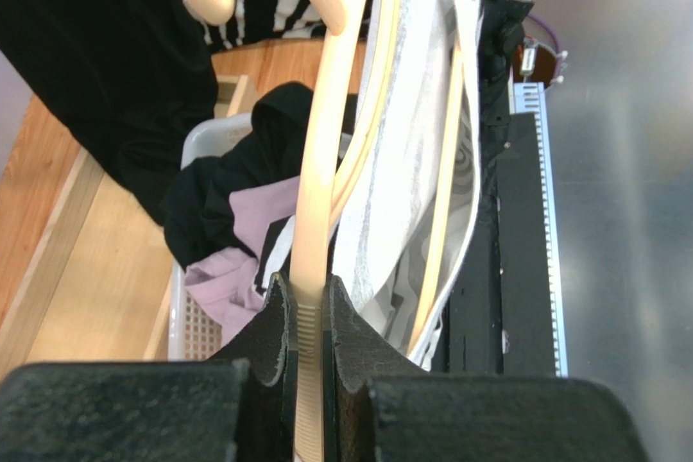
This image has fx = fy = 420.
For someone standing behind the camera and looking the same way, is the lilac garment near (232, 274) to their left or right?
Left

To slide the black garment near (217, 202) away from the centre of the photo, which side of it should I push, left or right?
Right

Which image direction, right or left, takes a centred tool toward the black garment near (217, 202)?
Left

